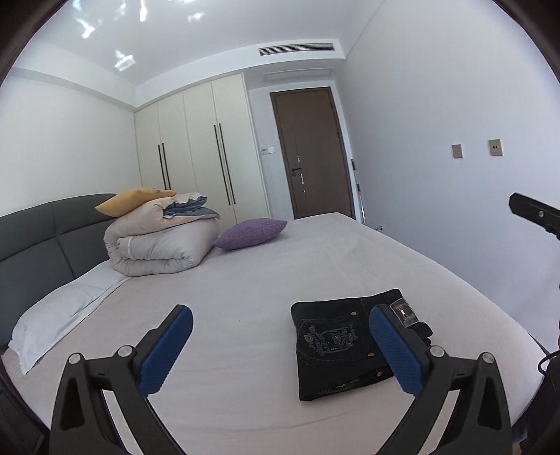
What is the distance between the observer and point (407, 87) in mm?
1315

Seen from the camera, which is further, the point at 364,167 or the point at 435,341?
the point at 364,167

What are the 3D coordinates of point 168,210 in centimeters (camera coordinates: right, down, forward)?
(-66.3, -18.0, 117.2)

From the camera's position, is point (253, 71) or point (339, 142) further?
point (339, 142)

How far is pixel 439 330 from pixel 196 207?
1.444 metres

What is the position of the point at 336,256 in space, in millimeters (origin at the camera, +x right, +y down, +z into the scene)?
(219, 62, 826)

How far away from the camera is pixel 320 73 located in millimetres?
2583

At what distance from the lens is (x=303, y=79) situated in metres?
2.702

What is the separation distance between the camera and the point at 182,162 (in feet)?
8.107

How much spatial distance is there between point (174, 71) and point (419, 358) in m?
3.447

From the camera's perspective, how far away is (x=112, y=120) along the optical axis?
1736mm

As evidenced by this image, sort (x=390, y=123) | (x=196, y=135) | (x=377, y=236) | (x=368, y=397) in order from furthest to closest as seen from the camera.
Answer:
1. (x=196, y=135)
2. (x=390, y=123)
3. (x=377, y=236)
4. (x=368, y=397)

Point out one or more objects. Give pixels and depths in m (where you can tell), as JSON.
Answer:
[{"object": "purple cushion", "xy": [250, 233], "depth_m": 1.262}, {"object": "black jeans", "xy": [345, 345], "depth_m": 0.335}, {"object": "white pillow", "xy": [67, 308]}, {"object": "grey headboard", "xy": [42, 231]}, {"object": "rolled duvet", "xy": [161, 242], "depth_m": 1.086}, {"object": "white bed", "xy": [266, 280], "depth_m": 0.766}]

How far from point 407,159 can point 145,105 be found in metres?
3.339

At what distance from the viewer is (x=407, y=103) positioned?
4.671 feet

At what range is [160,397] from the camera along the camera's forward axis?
11.60 inches

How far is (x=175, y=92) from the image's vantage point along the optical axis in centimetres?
218.5

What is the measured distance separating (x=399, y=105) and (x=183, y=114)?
2560mm
